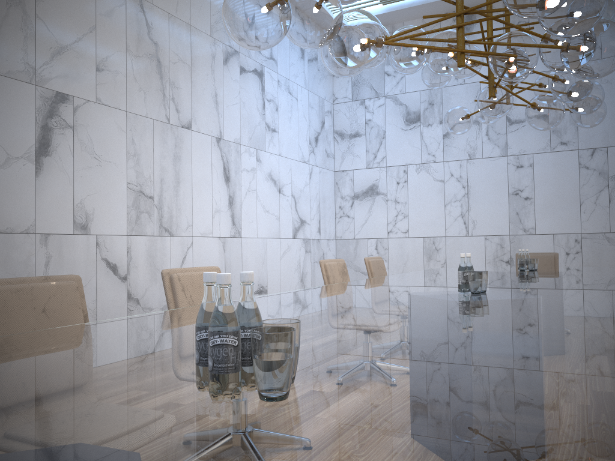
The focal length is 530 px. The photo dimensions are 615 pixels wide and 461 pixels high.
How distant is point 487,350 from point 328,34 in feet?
5.27

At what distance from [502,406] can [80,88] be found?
4.95m

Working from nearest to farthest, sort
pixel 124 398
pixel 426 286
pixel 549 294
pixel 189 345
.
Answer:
pixel 124 398 < pixel 189 345 < pixel 549 294 < pixel 426 286

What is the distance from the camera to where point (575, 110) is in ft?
14.1

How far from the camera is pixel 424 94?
9.04 meters

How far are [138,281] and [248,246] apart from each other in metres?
2.05

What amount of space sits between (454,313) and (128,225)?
4.08 meters

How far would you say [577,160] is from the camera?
7946 millimetres

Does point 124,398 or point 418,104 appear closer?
point 124,398

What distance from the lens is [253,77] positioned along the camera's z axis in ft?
24.5

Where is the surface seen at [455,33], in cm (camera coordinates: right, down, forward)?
(89, -119, 322)

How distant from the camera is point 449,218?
880 centimetres

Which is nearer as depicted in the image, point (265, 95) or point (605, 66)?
point (605, 66)

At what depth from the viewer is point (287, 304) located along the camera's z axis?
7.97ft

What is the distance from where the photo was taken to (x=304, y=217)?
870 cm

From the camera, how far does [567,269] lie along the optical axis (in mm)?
5354

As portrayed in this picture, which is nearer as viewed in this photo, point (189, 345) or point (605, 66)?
point (189, 345)

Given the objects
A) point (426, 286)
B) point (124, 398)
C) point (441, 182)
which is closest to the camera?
point (124, 398)

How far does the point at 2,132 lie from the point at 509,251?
704 cm

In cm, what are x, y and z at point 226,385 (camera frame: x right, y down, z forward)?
(-14, 26, 88)

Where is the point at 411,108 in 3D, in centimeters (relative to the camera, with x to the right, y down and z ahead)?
(179, -209, 914)

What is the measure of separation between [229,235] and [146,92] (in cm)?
208

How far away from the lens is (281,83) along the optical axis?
816 cm
